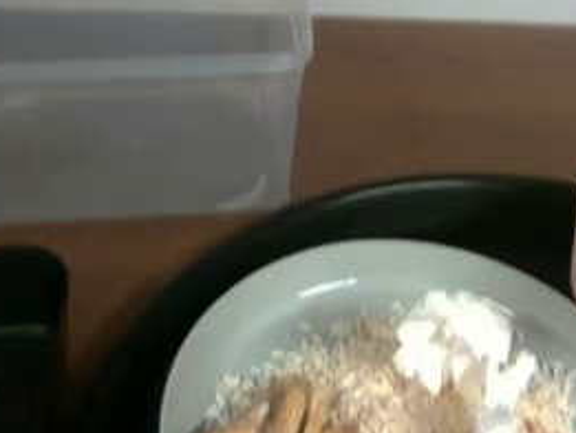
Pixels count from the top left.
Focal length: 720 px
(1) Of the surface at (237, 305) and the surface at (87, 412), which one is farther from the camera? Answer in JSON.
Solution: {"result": "surface at (237, 305)"}
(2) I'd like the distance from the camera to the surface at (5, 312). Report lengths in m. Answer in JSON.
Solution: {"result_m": 0.318}
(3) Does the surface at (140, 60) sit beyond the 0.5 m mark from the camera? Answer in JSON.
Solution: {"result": false}
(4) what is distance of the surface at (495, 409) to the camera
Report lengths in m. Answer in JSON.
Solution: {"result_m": 0.270}
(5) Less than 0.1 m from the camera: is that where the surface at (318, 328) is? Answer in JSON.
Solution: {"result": false}
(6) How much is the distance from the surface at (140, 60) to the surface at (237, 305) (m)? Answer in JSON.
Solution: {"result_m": 0.118}
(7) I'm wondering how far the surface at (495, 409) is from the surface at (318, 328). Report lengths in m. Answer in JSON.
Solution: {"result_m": 0.083}
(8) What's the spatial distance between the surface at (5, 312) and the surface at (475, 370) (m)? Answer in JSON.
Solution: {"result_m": 0.202}
